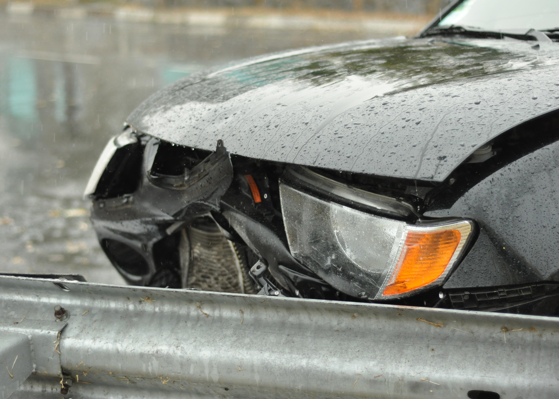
> Farther one, the grille opening located at x=176, y=159 or the headlight housing located at x=368, y=244?
grille opening
> Depth check: which is nearer the camera, the windshield wiper located at x=487, y=33 or the orange turn signal lens located at x=422, y=259?
orange turn signal lens
